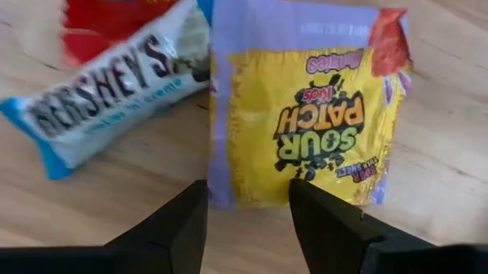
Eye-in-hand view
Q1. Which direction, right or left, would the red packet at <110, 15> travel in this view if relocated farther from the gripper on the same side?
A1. left

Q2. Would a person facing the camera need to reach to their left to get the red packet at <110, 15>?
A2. no

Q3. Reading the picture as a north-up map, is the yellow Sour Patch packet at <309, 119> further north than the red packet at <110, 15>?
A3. no

